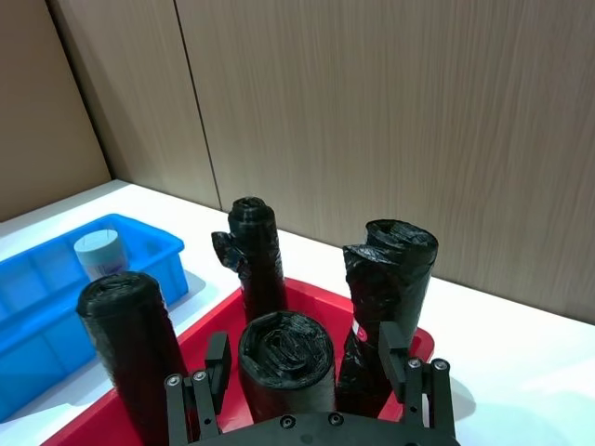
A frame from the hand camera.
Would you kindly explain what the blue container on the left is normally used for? It is normally used for storing or sorting items.
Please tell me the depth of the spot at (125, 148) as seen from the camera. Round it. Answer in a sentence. The spot at (125, 148) sits 80 cm from the camera.
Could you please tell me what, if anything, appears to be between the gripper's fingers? A cylindrical item wrapped in shiny black plastic appears to be between the gripper's fingers.
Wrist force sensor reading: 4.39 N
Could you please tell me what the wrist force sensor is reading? The wrist force sensor is reading 4.39 N.
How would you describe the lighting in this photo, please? Bright, with soft shadows.
